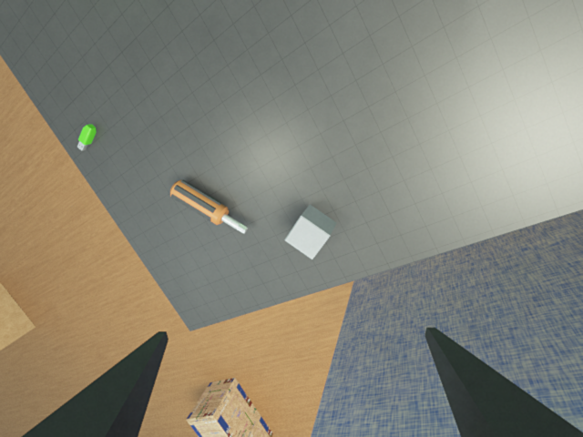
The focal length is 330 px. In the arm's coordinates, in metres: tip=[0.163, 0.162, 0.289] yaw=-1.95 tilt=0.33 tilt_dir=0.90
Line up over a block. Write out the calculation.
Block: pixel (311, 231)
Going straight down, the gripper lands at: (365, 178)
Offset right in the picture ≈ -0.047 m
Offset up in the picture ≈ -0.049 m
Picture right, in the arm's axes = (cos(yaw), sin(yaw)) = (cos(-1.95), sin(-1.95)) = (-0.370, -0.929)
Picture up, in the arm's axes = (-sin(yaw), cos(yaw)) = (0.929, -0.370)
Move = offset right × picture right + offset up × picture up = -0.047 × (-0.370, -0.929) + (-0.049) × (0.929, -0.370) = (-0.028, 0.062) m
Target = tip + move = (0.163, 0.162) + (-0.028, 0.062) = (0.135, 0.224) m
Length of the move = √((-0.028)² + 0.062²) = 0.068 m
Lined up before the move (within 0.02 m)? 0.068 ≥ 0.02, so no
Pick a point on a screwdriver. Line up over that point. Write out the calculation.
Screwdriver: pixel (203, 205)
Going straight down, the gripper lands at: (365, 178)
Offset right in the picture ≈ -0.180 m
Offset up in the picture ≈ -0.038 m
Picture right, in the arm's axes = (cos(yaw), sin(yaw)) = (cos(-1.95), sin(-1.95)) = (-0.370, -0.929)
Picture up, in the arm's axes = (-sin(yaw), cos(yaw)) = (0.929, -0.370)
Move = offset right × picture right + offset up × picture up = -0.180 × (-0.370, -0.929) + (-0.038) × (0.929, -0.370) = (0.031, 0.181) m
Target = tip + move = (0.163, 0.162) + (0.031, 0.181) = (0.194, 0.343) m
Length of the move = √(0.031² + 0.181²) = 0.184 m
Lined up before the move (within 0.02 m)? 0.184 ≥ 0.02, so no
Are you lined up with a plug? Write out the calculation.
Plug: pixel (86, 137)
Going straight down, the gripper lands at: (365, 178)
Offset right in the picture ≈ -0.346 m
Offset up in the picture ≈ 0.032 m
Picture right, in the arm's axes = (cos(yaw), sin(yaw)) = (cos(-1.95), sin(-1.95)) = (-0.370, -0.929)
Picture up, in the arm's axes = (-sin(yaw), cos(yaw)) = (0.929, -0.370)
Move = offset right × picture right + offset up × picture up = -0.346 × (-0.370, -0.929) + 0.032 × (0.929, -0.370) = (0.158, 0.310) m
Target = tip + move = (0.163, 0.162) + (0.158, 0.310) = (0.321, 0.472) m
Length of the move = √(0.158² + 0.310²) = 0.348 m
Lined up (within 0.02 m)? 0.348 ≥ 0.02, so no
